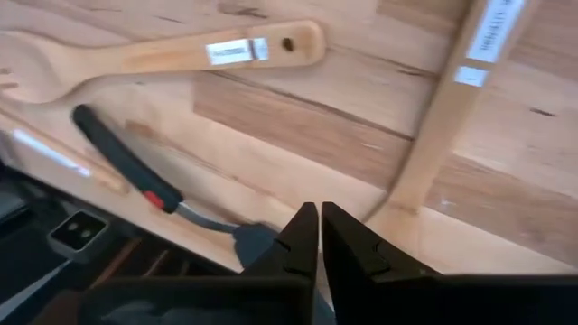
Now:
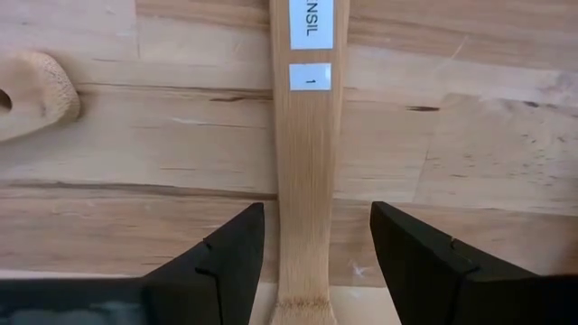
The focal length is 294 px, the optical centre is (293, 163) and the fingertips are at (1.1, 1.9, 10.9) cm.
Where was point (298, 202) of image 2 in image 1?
[427, 147]
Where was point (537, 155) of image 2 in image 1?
out of view
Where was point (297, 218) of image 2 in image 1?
[421, 157]
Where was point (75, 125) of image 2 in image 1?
[315, 67]
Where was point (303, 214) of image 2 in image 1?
[427, 155]
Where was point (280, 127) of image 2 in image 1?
[437, 101]
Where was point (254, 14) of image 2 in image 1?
[450, 27]
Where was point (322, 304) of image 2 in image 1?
[413, 213]
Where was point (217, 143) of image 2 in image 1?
[390, 97]
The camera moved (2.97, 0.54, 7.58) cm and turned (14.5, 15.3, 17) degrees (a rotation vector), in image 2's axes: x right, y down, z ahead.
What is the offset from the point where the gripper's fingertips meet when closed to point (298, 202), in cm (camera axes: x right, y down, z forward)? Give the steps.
Match in image 1: (427, 147)
Lens distortion: small
With the camera's turn undone = (427, 147) rotated by (-14.5, -15.3, -17) degrees = (343, 195)
Shift in x = 343 − 298 = 45 px
Pixels from centre = 343 − 293 = 50 px
Depth = (focal length × move right − pixels from centre × move ahead) ÷ shift = (294 × 2.97 − 50 × 7.58) ÷ 45 = (873.18 − 379) ÷ 45 = 494.18 ÷ 45 = 11.0 cm
Right of the camera = (x − centre x) × depth ÷ focal length = (298 − 293) × 11.0 ÷ 294 = 0.2 cm
Down from the camera = (y − centre y) × depth ÷ focal length = (202 − 163) × 11.0 ÷ 294 = 1.5 cm
Offset = (right, down, depth) − fingertips = (0.2, 1.5, 11.0) − (1.1, 1.9, 10.9) = (-0.9, -0.4, 0.1) cm
Would the fingertips close on that exact spot? yes
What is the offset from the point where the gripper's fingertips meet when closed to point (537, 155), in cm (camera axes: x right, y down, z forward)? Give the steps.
Match in image 1: out of view, so can't triangulate
Depth by eye ≈ 11.4 cm
Right of the camera = (x − centre x) × depth ÷ focal length = (537 − 293) × 11.4 ÷ 294 = 9.5 cm
Down from the camera = (y − centre y) × depth ÷ focal length = (155 − 163) × 11.4 ÷ 294 = -0.3 cm
Offset = (right, down, depth) − fingertips = (9.5, -0.3, 11.4) − (1.1, 1.9, 10.9) = (8.4, -2.2, 0.5) cm
Would the fingertips close on that exact spot? no
